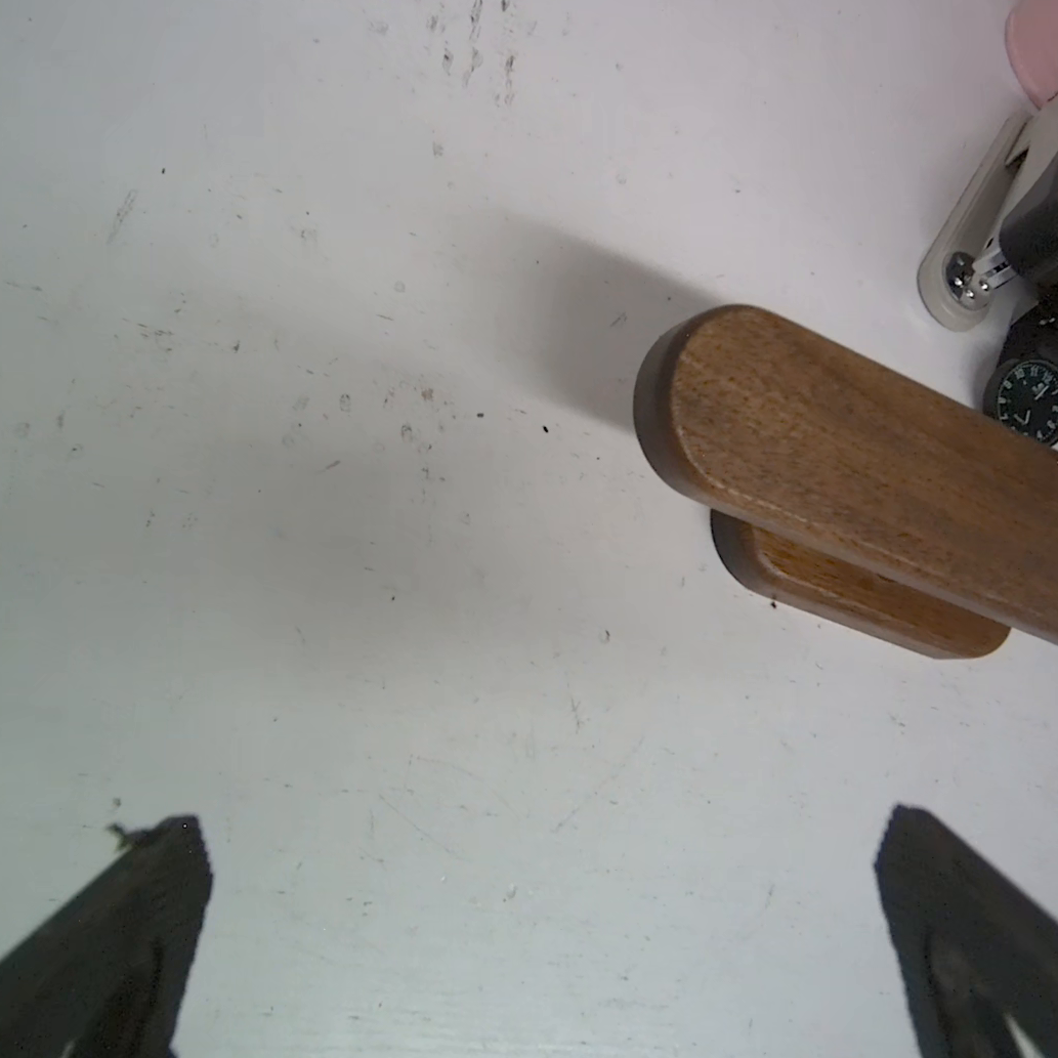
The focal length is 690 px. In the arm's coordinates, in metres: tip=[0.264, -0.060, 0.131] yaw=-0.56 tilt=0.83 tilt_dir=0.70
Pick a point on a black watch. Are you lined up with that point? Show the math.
Black watch: pixel (1031, 397)
Where the gripper would land if lowered vertically: (420, 770)
Gap right in the picture: about 0.264 m
Gap up in the picture: about 0.138 m
Picture right, in the arm's axes = (cos(yaw), sin(yaw)) = (cos(-0.56), sin(-0.56)) = (0.847, -0.531)
Picture up, in the arm's axes = (-sin(yaw), cos(yaw)) = (0.531, 0.847)
Move = gap right * picture right + gap up * picture up = 0.264 * (0.847, -0.531) + 0.138 * (0.531, 0.847) = (0.297, -0.023) m
Target = tip + move = (0.264, -0.060) + (0.297, -0.023) = (0.561, -0.083) m
Distance to move = sqrt(0.297^2 + (-0.023)^2) = 0.298 m
Lined up (within 0.02 m)? 0.298 >= 0.02, so no
